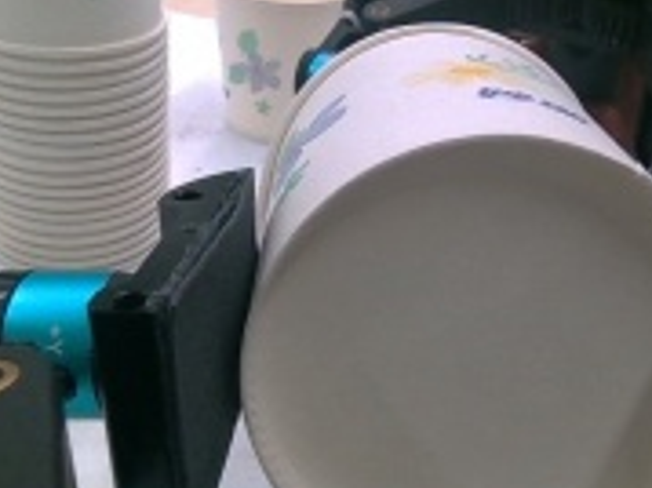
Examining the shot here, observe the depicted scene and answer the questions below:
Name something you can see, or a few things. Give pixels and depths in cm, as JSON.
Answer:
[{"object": "single cup", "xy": [278, 34], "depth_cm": 37.6}]

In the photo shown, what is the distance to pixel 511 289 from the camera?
8.6 centimetres

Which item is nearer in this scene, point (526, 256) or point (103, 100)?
point (526, 256)

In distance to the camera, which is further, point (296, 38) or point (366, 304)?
point (296, 38)

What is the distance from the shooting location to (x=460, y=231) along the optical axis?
0.09 m

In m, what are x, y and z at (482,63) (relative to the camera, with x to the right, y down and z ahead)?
(0.024, -0.027, 0.118)

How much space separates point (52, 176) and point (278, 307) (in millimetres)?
225

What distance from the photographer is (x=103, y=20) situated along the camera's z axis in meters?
0.27

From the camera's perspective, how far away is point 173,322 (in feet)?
0.26

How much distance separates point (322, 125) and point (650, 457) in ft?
0.20

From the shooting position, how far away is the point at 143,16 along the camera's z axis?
0.913 feet

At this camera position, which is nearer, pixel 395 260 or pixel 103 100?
pixel 395 260

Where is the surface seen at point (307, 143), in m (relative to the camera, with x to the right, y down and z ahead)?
(-0.002, -0.014, 0.112)

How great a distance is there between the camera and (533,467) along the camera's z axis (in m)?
0.09

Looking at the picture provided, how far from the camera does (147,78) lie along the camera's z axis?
0.29 m

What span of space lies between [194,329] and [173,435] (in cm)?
1.1

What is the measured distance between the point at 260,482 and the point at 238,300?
0.537 feet

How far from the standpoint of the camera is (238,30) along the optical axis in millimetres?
383
